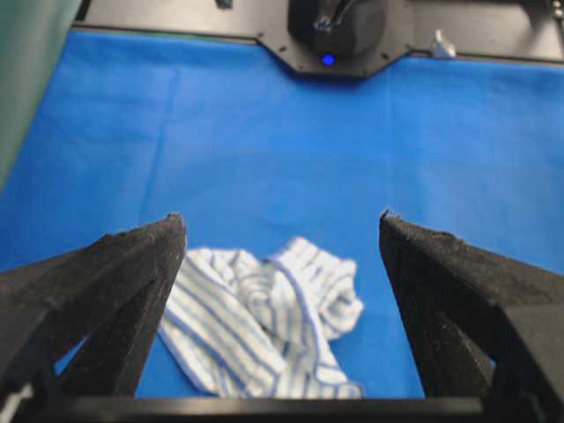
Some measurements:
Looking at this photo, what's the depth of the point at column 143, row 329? 136 millimetres.
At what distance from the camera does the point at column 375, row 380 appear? 513 millimetres.
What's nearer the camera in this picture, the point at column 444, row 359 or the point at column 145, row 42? The point at column 444, row 359.
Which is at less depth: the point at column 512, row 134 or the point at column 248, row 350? The point at column 248, row 350.
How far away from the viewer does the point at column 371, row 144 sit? 690 millimetres.
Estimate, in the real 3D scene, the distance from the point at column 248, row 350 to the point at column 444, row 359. 406 millimetres.
